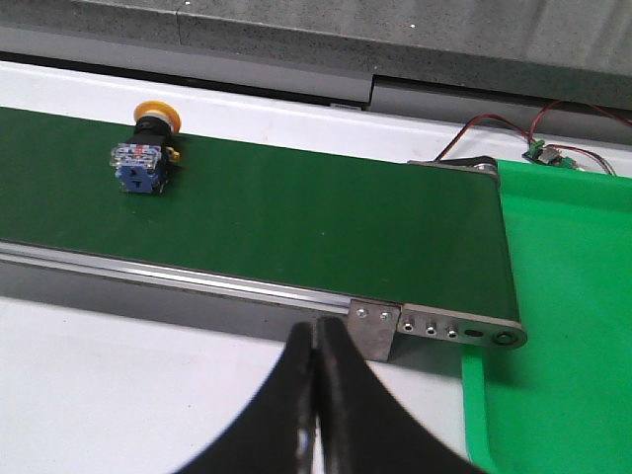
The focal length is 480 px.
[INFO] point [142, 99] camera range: 21.9 in
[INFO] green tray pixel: [563, 316]
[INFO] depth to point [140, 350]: 14.4 in
